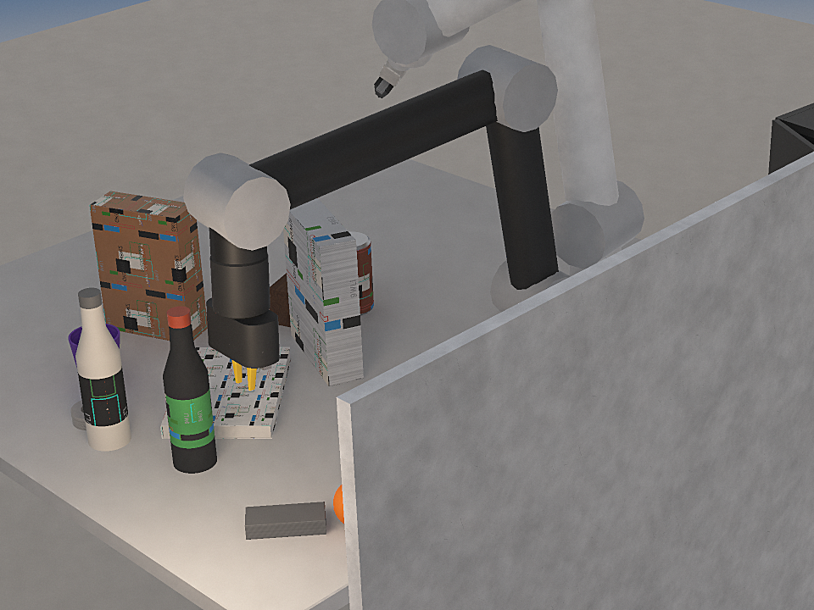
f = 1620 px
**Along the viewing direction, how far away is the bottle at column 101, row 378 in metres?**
2.19 m.

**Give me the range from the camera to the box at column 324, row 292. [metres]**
2.31 m.

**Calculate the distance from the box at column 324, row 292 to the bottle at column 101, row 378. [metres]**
0.34 m.

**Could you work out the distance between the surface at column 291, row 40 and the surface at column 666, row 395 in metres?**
5.08 m.

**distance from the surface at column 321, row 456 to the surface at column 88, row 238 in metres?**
0.87 m.

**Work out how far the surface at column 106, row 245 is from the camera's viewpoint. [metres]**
2.49 m.

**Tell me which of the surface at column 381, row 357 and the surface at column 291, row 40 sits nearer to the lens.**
The surface at column 381, row 357.

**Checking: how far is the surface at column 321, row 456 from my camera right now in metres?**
2.21 m.

